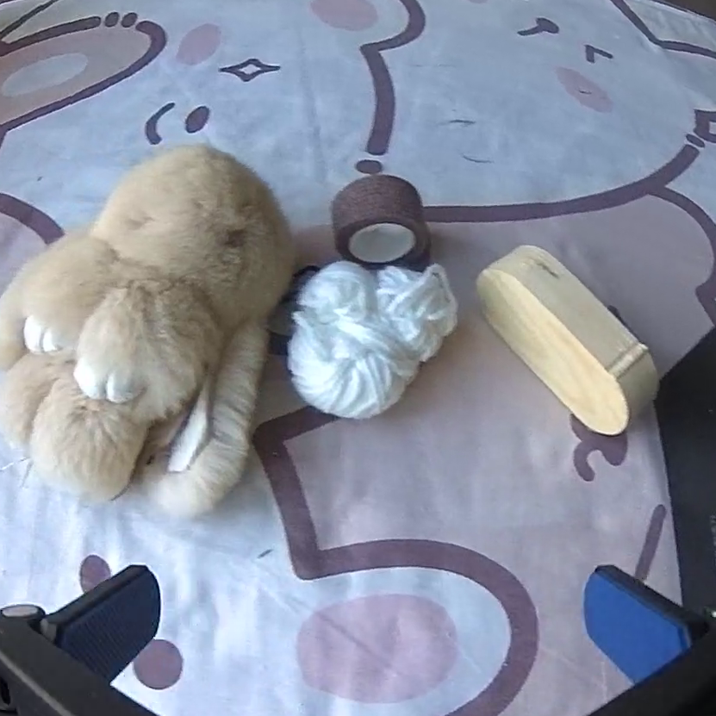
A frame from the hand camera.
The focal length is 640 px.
Which half of the picture would contain the tan plush rabbit, left or right, after a flip that keeps the left and right edges where they are?
=> Left
Between the tan plush rabbit and the white yarn ball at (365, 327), which would min() with key set to pixel x return, the tan plush rabbit or the white yarn ball?
=> The tan plush rabbit
Which is safer from a crop that removes the top part of the photo, the white yarn ball or the brown tape roll?
=> The white yarn ball
